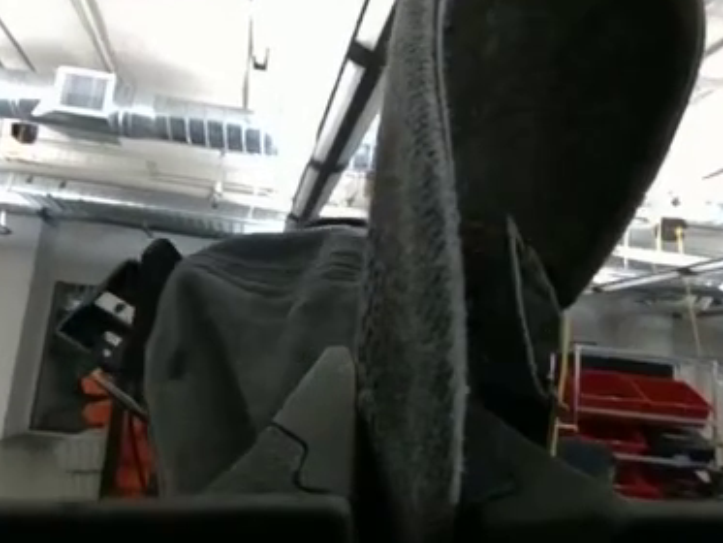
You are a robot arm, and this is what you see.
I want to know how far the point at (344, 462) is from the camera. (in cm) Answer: I'd estimate 6.5cm.
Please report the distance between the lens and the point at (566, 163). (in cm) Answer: Looks like 15.7cm.
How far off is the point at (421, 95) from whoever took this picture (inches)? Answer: The camera is 3.2in from the point at (421, 95).
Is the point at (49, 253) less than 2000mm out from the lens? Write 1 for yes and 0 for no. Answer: 0
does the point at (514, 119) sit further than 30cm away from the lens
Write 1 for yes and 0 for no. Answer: 0
